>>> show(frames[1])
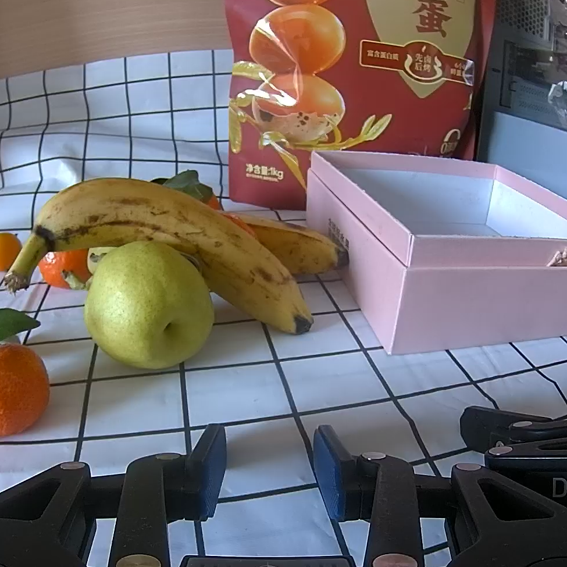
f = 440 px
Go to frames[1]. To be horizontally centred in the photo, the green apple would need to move right.
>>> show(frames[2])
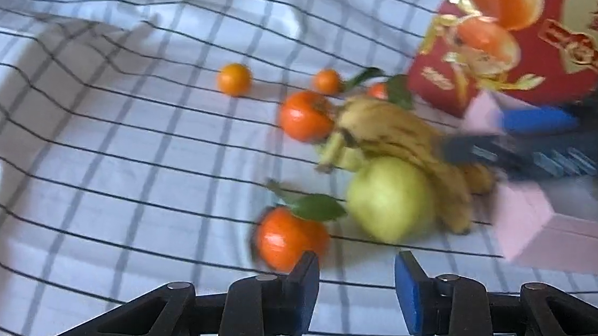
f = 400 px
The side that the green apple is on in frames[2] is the right.
